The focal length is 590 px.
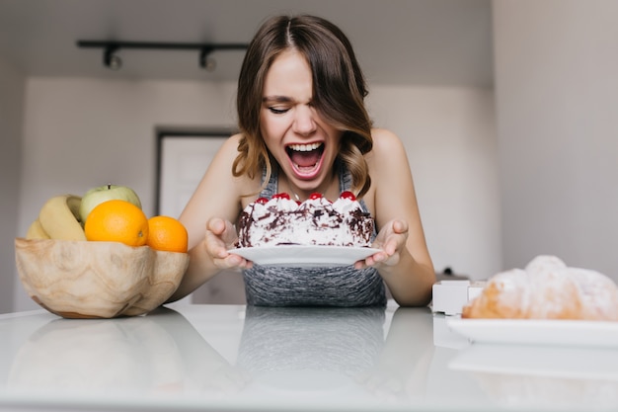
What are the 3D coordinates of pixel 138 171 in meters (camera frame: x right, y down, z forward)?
(-1.51, -0.31, 5.20)

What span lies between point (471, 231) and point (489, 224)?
0.17m

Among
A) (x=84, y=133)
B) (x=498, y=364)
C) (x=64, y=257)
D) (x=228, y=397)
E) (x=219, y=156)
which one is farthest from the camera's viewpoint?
(x=84, y=133)

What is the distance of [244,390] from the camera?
0.35 metres

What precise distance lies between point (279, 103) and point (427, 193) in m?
4.24

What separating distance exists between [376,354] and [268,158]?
94cm

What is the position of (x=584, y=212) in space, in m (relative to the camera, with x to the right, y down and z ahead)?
(0.95, 0.02, 2.02)

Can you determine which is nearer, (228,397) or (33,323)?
(228,397)

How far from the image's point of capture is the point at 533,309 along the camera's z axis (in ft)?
1.56

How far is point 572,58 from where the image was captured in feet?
6.99

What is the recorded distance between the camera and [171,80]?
525 cm

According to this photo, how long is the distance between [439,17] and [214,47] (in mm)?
1651

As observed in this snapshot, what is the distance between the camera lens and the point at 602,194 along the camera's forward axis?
187 centimetres

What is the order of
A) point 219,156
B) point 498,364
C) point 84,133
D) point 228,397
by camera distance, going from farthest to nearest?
point 84,133 > point 219,156 > point 498,364 > point 228,397

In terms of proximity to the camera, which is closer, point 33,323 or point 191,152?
point 33,323

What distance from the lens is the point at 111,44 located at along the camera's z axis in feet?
14.2

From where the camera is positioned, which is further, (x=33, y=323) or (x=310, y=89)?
(x=310, y=89)

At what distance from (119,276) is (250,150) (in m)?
0.63

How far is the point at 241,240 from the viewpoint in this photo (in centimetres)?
101

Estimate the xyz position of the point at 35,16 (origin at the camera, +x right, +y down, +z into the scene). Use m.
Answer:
(-1.80, -1.25, 3.86)

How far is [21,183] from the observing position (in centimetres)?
512

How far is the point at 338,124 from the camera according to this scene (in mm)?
1247

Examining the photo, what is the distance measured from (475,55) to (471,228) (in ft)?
5.08
